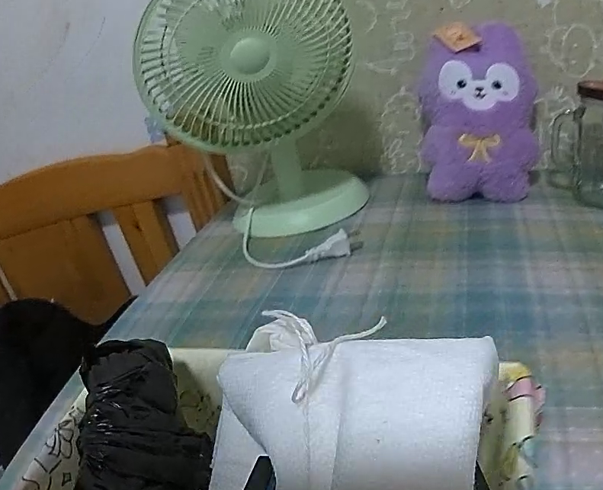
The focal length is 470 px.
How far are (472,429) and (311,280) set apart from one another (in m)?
0.346

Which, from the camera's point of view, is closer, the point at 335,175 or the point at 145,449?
the point at 145,449

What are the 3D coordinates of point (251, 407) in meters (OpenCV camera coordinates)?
(-0.014, 0.041, 0.116)

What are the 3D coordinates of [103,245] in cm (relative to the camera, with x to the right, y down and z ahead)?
(-37.6, -1.5, 84.0)

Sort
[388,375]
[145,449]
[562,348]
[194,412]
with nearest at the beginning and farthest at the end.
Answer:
[388,375] < [145,449] < [194,412] < [562,348]

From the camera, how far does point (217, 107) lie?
1.440 ft

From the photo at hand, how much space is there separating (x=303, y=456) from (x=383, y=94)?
22.43 inches

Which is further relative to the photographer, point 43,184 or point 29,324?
point 43,184

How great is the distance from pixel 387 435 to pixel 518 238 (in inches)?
15.30

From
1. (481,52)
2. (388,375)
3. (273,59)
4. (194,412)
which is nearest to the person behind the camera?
(388,375)

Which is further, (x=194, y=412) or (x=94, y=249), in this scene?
(x=94, y=249)

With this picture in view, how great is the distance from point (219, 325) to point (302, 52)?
0.865 feet

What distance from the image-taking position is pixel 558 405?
240 millimetres

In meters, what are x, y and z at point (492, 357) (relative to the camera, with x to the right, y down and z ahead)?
(0.048, 0.027, 0.109)

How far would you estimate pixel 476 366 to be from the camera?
0.103 meters

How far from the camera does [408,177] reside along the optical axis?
0.624 metres

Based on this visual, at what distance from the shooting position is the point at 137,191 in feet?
2.447

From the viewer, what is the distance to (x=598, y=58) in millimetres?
477

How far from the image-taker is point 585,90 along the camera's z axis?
418 mm

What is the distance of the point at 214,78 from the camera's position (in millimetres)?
422

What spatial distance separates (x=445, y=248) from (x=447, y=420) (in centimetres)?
36.1

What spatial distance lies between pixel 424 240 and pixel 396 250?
3.2cm

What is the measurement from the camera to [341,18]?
427 mm
